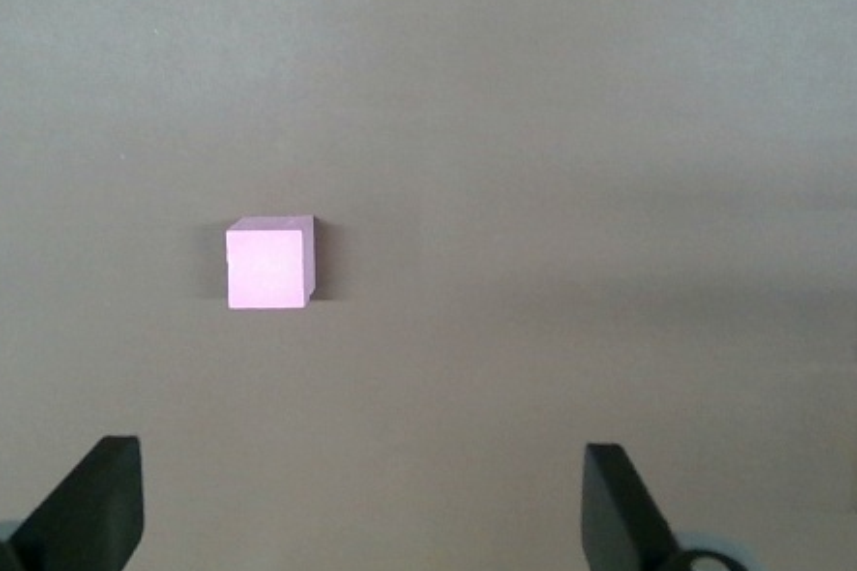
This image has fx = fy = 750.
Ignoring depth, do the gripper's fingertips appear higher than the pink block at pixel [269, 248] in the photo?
no
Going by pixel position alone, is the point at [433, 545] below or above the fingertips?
below
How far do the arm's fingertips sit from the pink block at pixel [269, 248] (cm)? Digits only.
42.3
